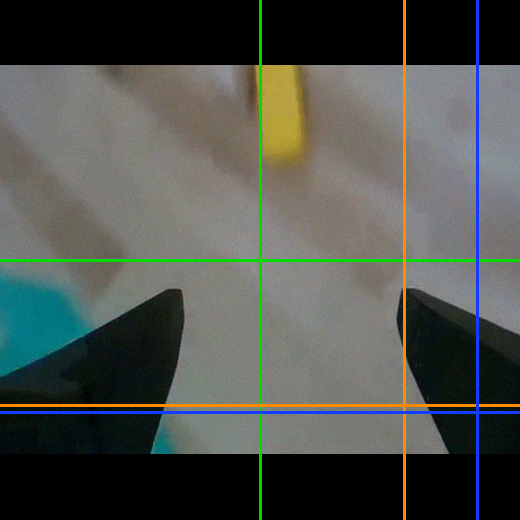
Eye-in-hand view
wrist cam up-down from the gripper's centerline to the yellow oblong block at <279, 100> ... 5.2 centimeters up.
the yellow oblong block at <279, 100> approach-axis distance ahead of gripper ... 15.3 centimeters.
